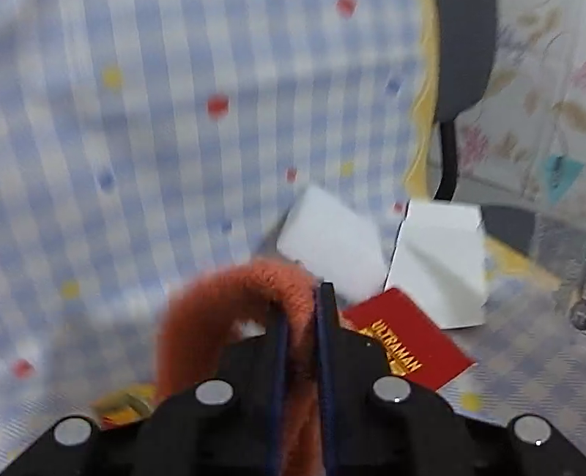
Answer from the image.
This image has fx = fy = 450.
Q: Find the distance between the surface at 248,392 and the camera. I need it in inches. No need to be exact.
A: 3 inches
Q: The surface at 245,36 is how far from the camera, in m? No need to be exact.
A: 0.28 metres
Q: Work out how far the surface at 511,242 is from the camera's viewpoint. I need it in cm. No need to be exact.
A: 38 centimetres
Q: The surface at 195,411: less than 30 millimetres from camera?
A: no
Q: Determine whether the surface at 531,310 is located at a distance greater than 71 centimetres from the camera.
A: no
